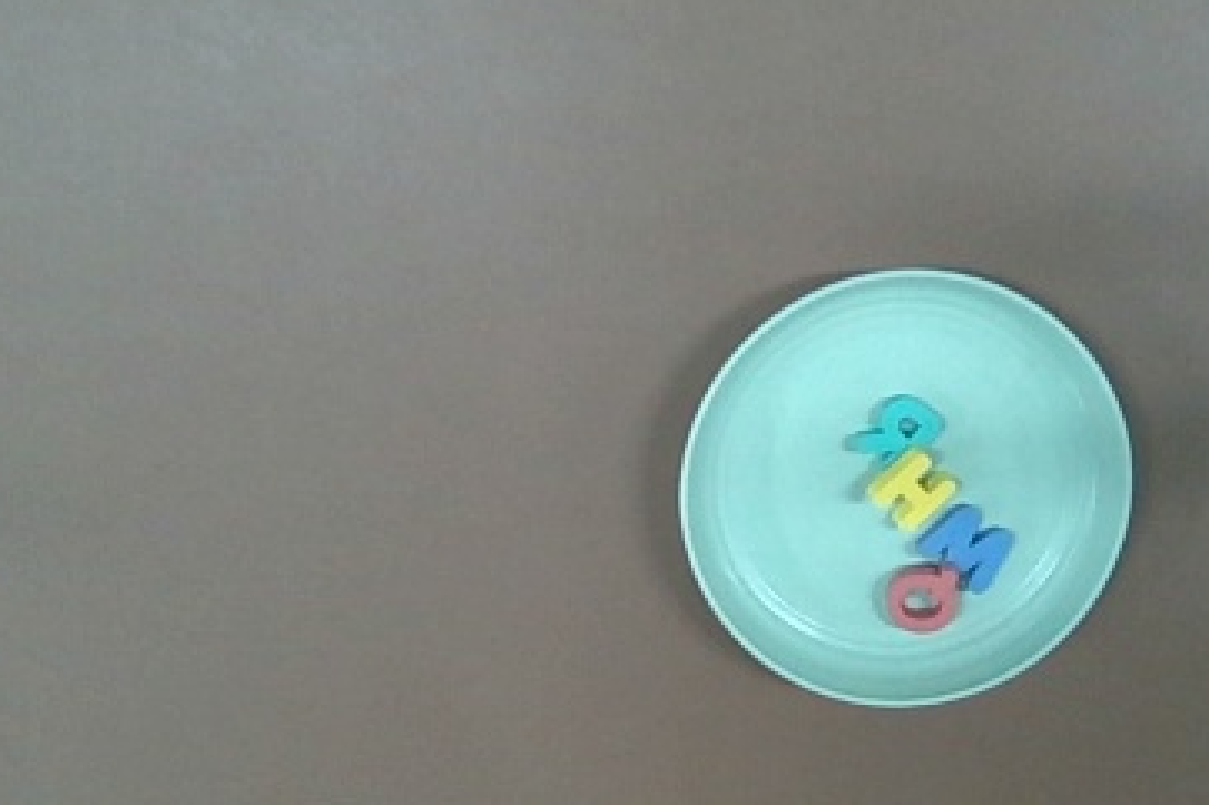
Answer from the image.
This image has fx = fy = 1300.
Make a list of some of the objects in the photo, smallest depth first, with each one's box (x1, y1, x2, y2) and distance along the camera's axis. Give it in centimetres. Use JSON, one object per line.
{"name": "blue letter", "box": [918, 504, 1015, 591], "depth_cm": 59.1}
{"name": "light turquoise plate", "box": [678, 271, 1132, 708], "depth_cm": 59.7}
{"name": "red letter", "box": [885, 565, 959, 635], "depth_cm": 59.9}

